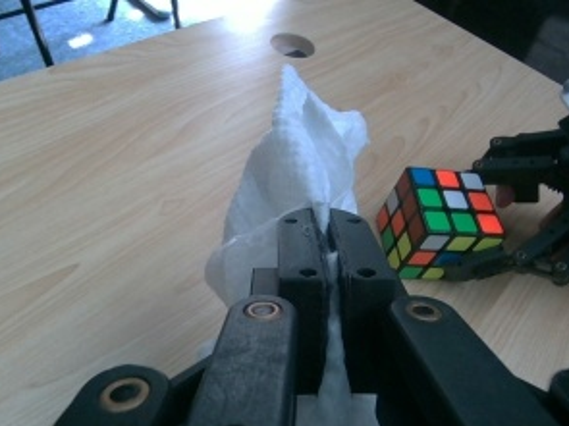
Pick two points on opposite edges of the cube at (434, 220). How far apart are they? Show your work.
True size ≈ 6.9 cm
Opposite edges: (405, 170), (457, 260)
Apparent size = √((457 − 405)² + (260 − 170)²) = 104 px
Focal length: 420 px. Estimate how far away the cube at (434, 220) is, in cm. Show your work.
Distance = focal length × true size ÷ apparent size = 420 × 6.9 ÷ 104 = 27.9 cm
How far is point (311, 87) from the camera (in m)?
0.42
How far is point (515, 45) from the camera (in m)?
1.23
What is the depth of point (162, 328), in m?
0.25
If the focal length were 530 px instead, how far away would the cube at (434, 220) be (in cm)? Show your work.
Distance = focal length × true size ÷ apparent size = 530 × 6.9 ÷ 104 = 35.2 cm
